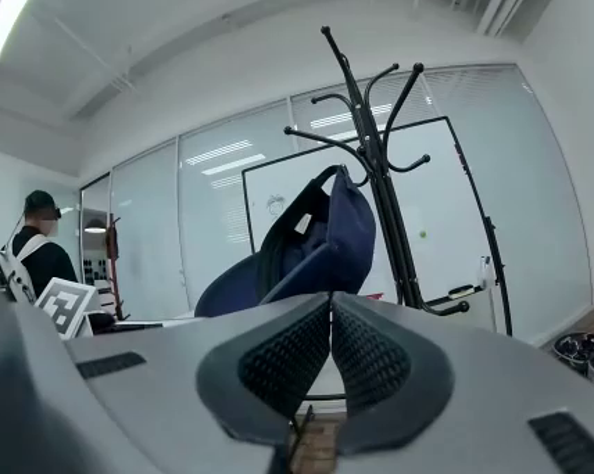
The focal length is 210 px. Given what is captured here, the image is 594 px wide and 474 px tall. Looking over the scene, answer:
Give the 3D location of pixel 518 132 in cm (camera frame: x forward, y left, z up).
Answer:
(93.2, -169.7, 73.6)

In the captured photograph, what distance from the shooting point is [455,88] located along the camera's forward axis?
108.9cm

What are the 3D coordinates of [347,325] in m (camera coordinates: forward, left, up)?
(0.095, -0.022, -0.042)

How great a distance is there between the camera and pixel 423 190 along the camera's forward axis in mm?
848

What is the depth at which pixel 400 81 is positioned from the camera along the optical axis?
1.223m

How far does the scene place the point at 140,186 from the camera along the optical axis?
1.980 m

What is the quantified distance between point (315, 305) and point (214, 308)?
0.576 feet

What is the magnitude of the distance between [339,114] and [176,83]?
1983mm

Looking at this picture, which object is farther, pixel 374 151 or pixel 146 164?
pixel 146 164

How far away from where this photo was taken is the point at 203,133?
1.755m

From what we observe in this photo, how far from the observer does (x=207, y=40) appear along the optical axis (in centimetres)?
180.2

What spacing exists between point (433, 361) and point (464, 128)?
176.5cm

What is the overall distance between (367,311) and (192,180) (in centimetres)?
199.5

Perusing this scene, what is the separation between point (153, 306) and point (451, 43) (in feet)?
12.026

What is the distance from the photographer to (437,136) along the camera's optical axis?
2.662 feet

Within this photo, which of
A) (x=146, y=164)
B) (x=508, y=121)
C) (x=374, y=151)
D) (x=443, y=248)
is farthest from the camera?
(x=146, y=164)

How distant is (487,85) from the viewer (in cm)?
99.0

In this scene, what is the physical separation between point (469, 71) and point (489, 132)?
0.628m

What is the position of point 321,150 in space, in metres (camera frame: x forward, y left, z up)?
(1.026, -0.120, 0.452)

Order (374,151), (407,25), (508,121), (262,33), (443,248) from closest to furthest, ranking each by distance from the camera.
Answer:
1. (374,151)
2. (443,248)
3. (508,121)
4. (407,25)
5. (262,33)

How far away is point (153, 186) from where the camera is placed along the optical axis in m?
1.908

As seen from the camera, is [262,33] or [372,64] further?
[262,33]

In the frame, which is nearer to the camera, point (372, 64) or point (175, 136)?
point (372, 64)
